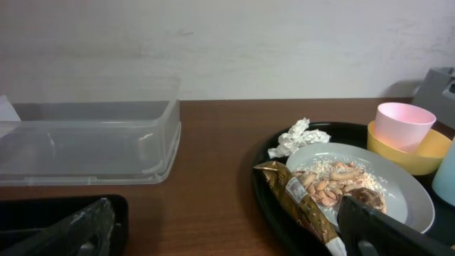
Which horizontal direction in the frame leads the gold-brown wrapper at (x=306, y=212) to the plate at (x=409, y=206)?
right
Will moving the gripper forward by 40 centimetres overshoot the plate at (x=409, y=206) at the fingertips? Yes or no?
yes
